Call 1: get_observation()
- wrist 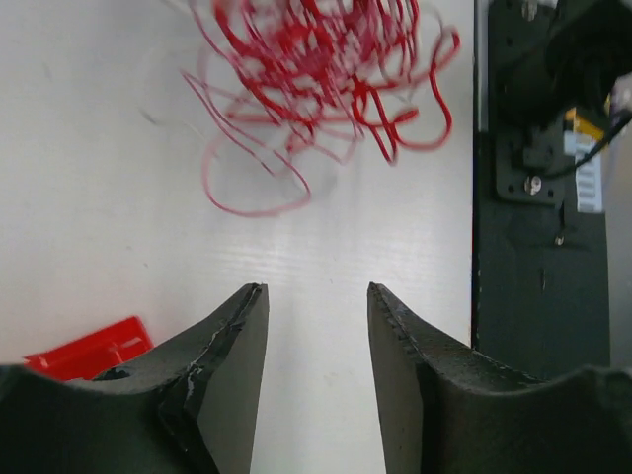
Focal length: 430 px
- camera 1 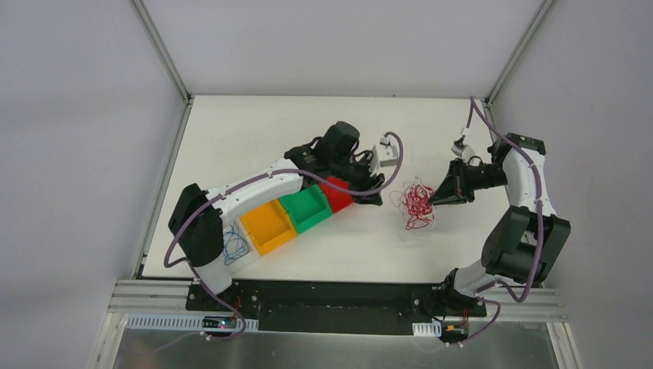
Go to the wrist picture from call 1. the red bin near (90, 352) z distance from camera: 24.9 centimeters
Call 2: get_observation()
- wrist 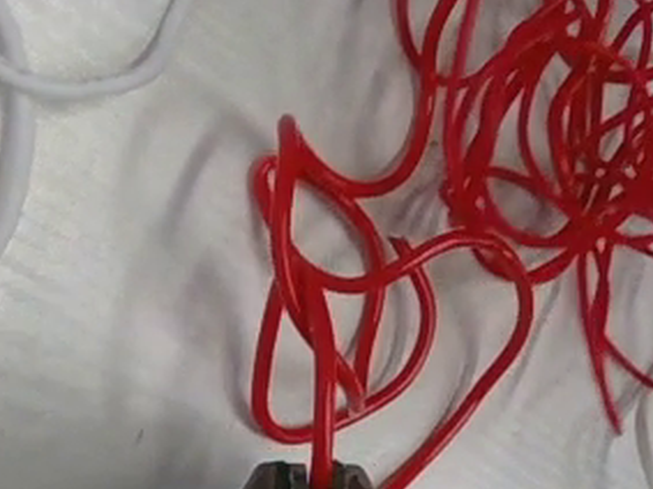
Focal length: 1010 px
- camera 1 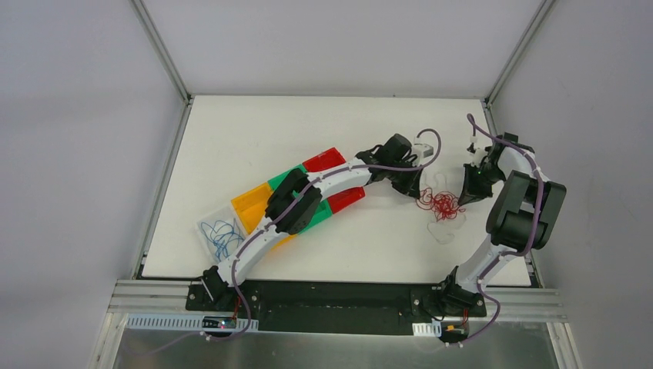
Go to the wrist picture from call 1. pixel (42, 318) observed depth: 29.9 centimeters
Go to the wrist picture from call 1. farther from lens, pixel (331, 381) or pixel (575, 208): Pixel (575, 208)
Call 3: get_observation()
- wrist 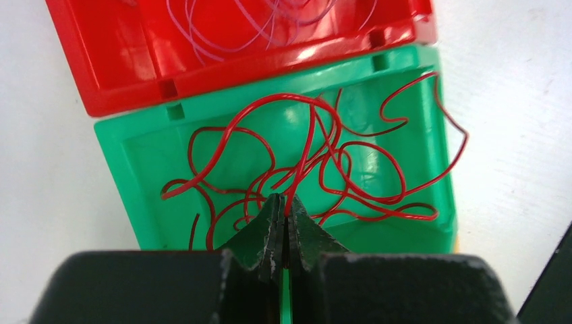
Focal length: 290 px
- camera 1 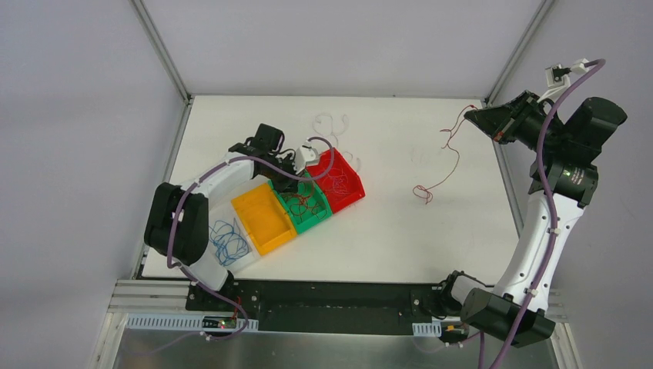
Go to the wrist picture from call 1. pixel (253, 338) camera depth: 12.0 centimeters
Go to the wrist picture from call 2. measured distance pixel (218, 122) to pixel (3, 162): 3.4 centimeters
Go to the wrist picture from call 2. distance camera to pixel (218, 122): 16.1 centimeters
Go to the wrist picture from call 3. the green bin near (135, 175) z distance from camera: 12.8 centimeters
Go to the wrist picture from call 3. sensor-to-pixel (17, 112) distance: 19.1 centimeters
